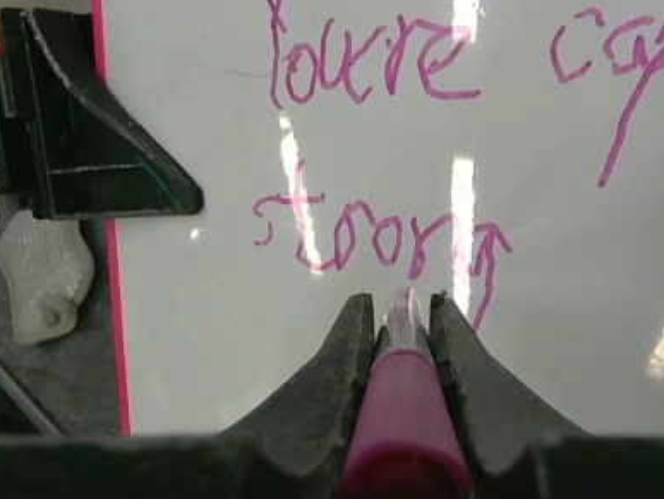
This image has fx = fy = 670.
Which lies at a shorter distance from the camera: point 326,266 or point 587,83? point 587,83
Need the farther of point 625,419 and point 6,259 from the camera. point 6,259
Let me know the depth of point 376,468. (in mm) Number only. 67
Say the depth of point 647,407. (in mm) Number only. 209
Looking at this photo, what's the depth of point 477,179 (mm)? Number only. 232
